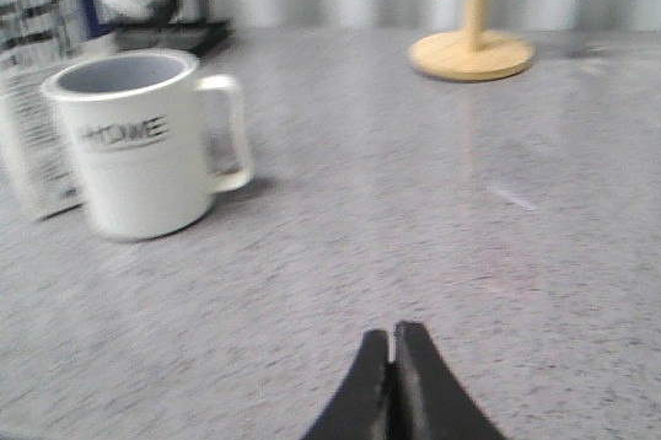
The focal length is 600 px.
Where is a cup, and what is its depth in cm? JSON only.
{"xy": [135, 144], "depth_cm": 34.6}
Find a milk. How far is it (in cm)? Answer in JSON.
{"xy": [33, 89], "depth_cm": 37.5}
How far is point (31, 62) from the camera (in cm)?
36.9
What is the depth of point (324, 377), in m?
0.277
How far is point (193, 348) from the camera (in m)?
0.297
